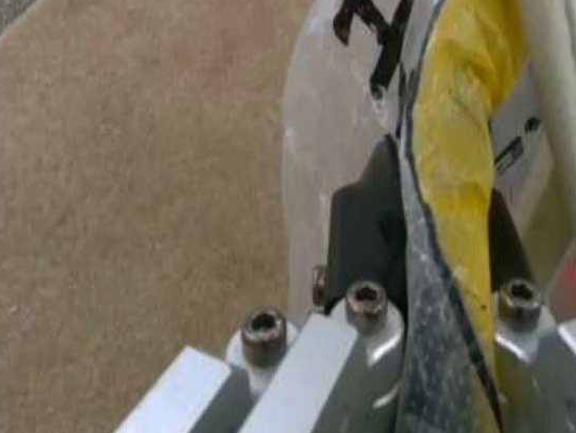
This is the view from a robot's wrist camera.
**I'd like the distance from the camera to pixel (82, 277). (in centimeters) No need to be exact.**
43

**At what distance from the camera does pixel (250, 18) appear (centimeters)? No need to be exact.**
55

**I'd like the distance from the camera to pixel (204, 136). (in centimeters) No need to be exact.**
49

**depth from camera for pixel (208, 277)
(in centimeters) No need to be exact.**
44

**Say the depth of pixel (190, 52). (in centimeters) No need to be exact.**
52

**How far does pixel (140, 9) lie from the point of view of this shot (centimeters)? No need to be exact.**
54

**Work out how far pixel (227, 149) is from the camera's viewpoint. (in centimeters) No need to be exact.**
48

